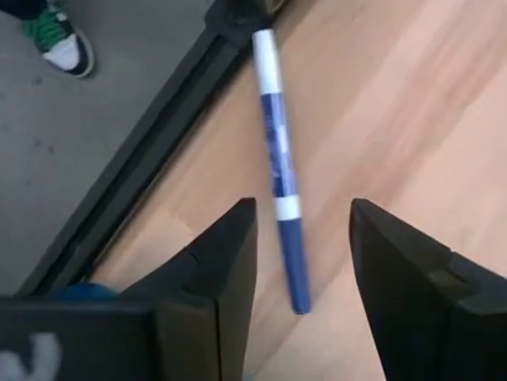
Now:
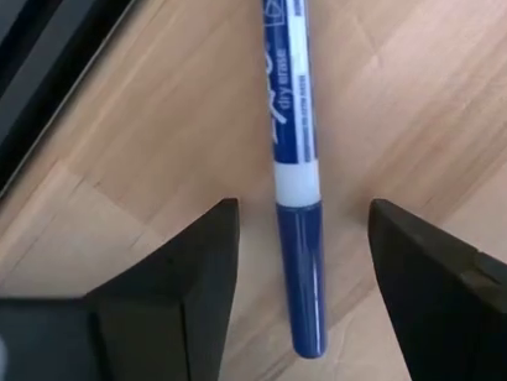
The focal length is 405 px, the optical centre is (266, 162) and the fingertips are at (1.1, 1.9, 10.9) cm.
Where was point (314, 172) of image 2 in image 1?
[296, 201]
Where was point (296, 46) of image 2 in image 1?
[281, 139]
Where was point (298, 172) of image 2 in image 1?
[287, 201]
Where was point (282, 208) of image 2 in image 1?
[280, 222]
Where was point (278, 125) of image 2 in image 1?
[275, 178]
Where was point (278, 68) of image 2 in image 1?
[274, 149]
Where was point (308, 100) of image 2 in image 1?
[290, 164]
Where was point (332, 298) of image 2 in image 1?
[312, 279]
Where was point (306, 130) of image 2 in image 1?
[290, 179]
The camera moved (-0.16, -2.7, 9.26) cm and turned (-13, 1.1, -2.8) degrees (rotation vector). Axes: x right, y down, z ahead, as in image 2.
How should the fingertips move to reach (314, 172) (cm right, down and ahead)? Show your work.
In image 1: (296, 201)
Lens distortion: small
With the camera's turn undone = (296, 201) rotated by (13, -1.1, 2.8) degrees = (289, 110)
Parallax in y = 110 − 172 = -62 px
Pixels from centre = 110 − 162 = -52 px
Depth = (focal length × move down − pixels from centre × move ahead) ÷ parallax = (405 × (-2.7) − (-52) × 9.26) ÷ (-62) = (-1093.5 − (-481.52)) ÷ (-62) = -611.98 ÷ (-62) = 9.9 cm
Right of the camera = (x − centre x) × depth ÷ focal length = (314 − 266) × 9.9 ÷ 405 = 1.2 cm
Down from the camera = (y − centre y) × depth ÷ focal length = (172 − 162) × 9.9 ÷ 405 = 0.2 cm
Offset = (right, down, depth) − fingertips = (1.2, 0.2, 9.9) − (1.1, 1.9, 10.9) = (0.1, -1.7, -1.0) cm
If I closed now, would that point be between the fingertips? no
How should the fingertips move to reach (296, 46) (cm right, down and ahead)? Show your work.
In image 1: (281, 139)
Lens distortion: small
With the camera's turn undone = (281, 139) rotated by (13, -1.1, 2.8) degrees = (277, 45)
Parallax in x = 277 − 296 = -19 px
Pixels from centre = 277 − 266 = 11 px
Depth = (focal length × move right − pixels from centre × move ahead) ÷ parallax = (405 × (-0.16) − 11 × 9.26) ÷ (-19) = (-64.8 − 101.86) ÷ (-19) = -166.66 ÷ (-19) = 8.8 cm
Right of the camera = (x − centre x) × depth ÷ focal length = (296 − 266) × 8.8 ÷ 405 = 0.7 cm
Down from the camera = (y − centre y) × depth ÷ focal length = (46 − 162) × 8.8 ÷ 405 = -2.5 cm
Offset = (right, down, depth) − fingertips = (0.7, -2.5, 8.8) − (1.1, 1.9, 10.9) = (-0.4, -4.4, -2.1) cm
If I closed now, would that point be between the fingertips? no
